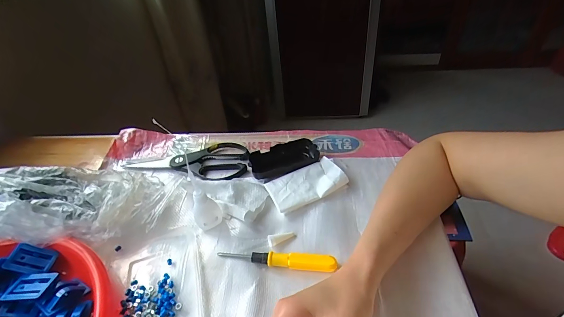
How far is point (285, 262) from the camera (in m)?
0.359
